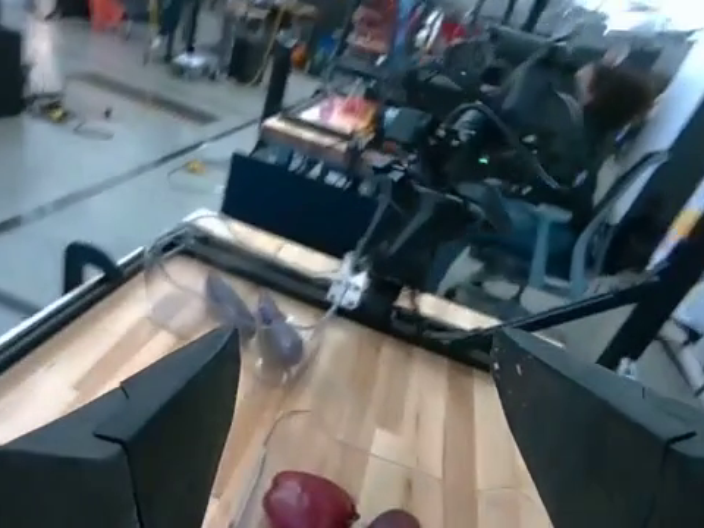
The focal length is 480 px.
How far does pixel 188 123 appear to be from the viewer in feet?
13.082

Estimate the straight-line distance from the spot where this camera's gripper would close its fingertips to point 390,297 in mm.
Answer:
692

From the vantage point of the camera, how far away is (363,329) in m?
0.775

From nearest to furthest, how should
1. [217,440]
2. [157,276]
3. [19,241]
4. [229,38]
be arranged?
[217,440] → [157,276] → [19,241] → [229,38]

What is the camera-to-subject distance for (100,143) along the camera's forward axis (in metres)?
3.174

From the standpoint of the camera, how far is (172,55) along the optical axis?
5.252m

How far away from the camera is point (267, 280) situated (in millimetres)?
794

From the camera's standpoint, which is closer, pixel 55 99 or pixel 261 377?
pixel 261 377

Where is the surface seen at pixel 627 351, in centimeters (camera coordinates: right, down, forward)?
(40.6, 12.9, 71.8)

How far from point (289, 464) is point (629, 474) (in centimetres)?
49.8

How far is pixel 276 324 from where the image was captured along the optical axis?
63.3 cm

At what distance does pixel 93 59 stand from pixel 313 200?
14.395ft

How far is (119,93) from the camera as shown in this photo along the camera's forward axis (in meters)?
4.169

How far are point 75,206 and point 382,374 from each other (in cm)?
233.1

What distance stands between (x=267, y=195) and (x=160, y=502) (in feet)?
5.868

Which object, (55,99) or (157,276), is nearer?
(157,276)

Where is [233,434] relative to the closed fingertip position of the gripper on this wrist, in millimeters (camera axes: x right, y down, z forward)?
(-137, 171, 414)

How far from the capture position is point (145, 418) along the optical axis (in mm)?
63

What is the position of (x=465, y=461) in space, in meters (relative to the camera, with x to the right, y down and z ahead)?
(0.142, 0.247, 0.598)

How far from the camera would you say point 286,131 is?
1727 mm

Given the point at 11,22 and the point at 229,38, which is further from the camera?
the point at 229,38

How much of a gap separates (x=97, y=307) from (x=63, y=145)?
2.932 metres

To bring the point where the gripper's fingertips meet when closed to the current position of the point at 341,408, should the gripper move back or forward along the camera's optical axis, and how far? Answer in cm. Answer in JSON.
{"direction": "forward", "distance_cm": 50.0}

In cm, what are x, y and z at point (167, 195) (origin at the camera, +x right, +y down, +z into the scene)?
(-111.1, -41.2, 281.3)

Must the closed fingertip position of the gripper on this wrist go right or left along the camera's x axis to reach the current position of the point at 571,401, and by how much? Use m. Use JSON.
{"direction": "right", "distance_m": 0.031}

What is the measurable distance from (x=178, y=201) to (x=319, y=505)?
8.655ft

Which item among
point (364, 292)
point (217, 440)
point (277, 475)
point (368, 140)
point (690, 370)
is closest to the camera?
point (217, 440)
